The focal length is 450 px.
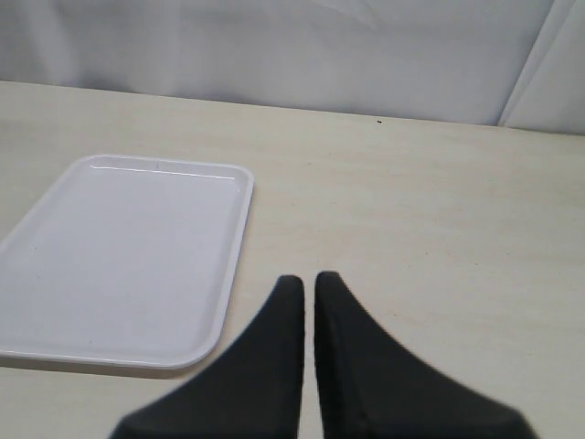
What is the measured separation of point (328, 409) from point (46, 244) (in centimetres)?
39.7

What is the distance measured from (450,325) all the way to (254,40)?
475 millimetres

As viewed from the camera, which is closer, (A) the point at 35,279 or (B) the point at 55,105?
(A) the point at 35,279

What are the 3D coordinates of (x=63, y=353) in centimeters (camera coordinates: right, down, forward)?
(-16.0, 10.6, 31.9)

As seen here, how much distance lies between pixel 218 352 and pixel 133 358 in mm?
59

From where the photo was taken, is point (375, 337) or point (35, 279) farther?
point (35, 279)

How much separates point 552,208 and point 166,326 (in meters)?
0.439

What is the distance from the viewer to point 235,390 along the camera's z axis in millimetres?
63

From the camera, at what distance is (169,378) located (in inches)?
12.44

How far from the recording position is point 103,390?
305 millimetres

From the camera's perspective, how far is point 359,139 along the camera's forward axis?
0.635 m

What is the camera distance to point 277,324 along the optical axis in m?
0.087

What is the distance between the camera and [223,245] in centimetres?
42.9

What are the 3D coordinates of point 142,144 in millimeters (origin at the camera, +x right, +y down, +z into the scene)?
(-191, -74, 580)

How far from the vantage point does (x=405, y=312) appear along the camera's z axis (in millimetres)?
377

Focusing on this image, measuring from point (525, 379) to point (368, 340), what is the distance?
31.6 cm

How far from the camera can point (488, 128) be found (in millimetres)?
691

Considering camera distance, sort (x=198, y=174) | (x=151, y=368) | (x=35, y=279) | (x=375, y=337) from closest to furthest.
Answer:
(x=375, y=337)
(x=151, y=368)
(x=35, y=279)
(x=198, y=174)

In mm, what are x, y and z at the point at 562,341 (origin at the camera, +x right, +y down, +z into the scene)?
(217, 112, 365)

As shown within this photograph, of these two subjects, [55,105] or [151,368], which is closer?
[151,368]

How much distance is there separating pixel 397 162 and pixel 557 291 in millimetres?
243

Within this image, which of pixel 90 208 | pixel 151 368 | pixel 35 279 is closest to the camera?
pixel 151 368

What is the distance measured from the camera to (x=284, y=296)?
0.099 meters
